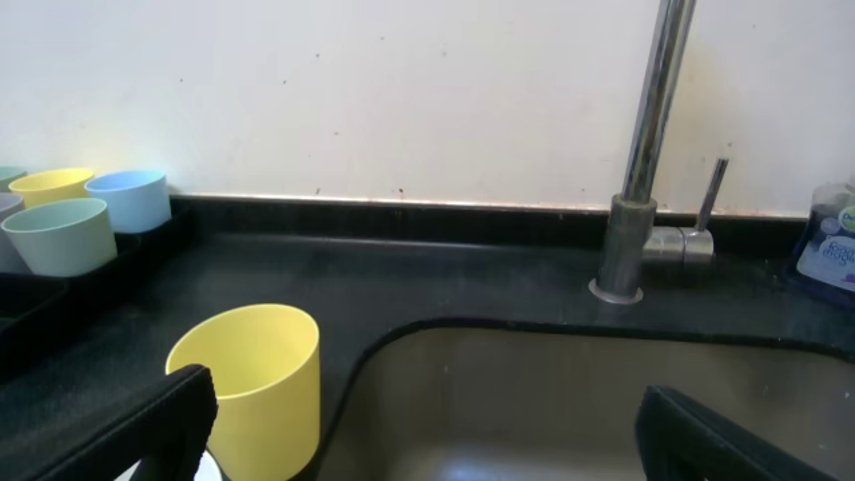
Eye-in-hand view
Which side of the yellow cup at column 254, row 342 is the faucet at column 639, row 242 not on, left or right?
Options: right | left
-> left
If this image were projected onto a thin translucent screen, which side of the faucet at column 639, row 242 would the yellow cup at column 254, row 342 seem to be on, right or left, to someone standing behind the screen?
Options: left | right
-> right
